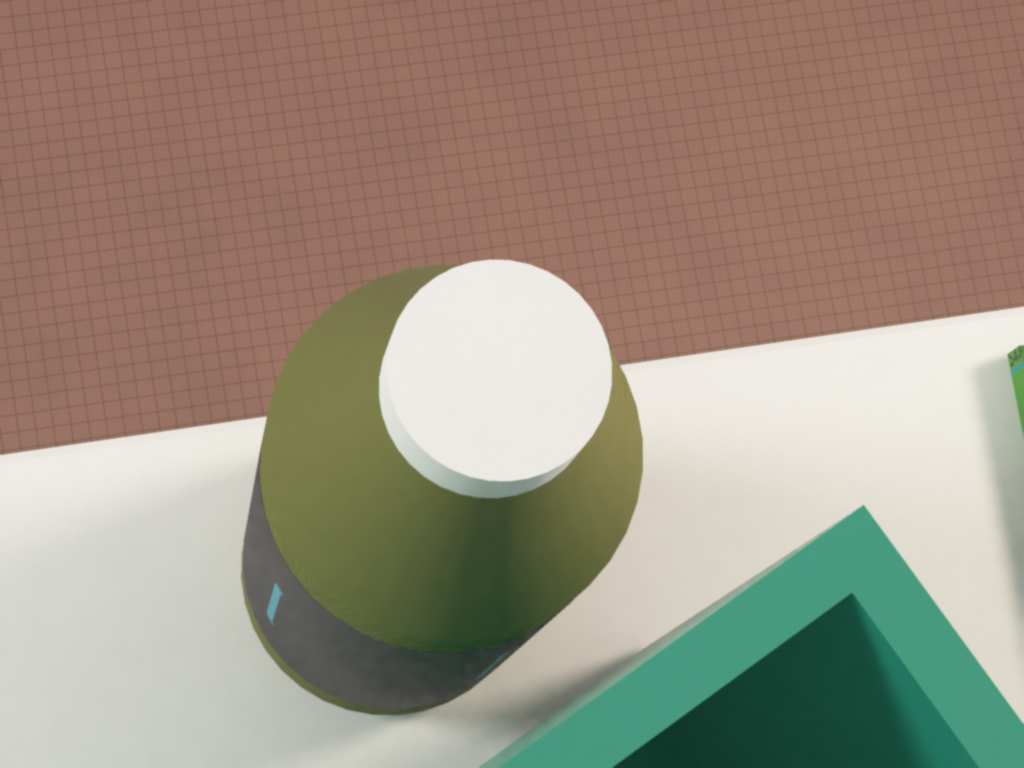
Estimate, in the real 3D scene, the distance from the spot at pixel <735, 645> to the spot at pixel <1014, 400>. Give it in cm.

Around 20.9 cm, point to point.

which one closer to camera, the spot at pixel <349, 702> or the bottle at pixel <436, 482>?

The bottle at pixel <436, 482> sits closer.

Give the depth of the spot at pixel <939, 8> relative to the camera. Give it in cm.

134.4 cm or so.

